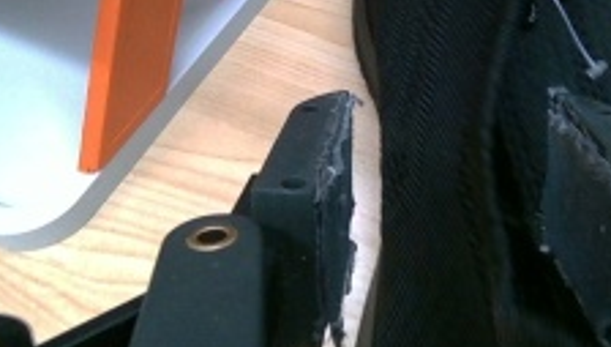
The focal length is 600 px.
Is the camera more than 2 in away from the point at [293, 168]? Yep.
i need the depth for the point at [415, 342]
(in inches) 6.0 in.
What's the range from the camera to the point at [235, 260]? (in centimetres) 7.0 cm.
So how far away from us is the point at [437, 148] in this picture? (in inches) 6.3 in.
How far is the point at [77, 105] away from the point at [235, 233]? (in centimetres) 16.8 cm.
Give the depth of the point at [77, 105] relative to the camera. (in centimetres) 22.4 cm.
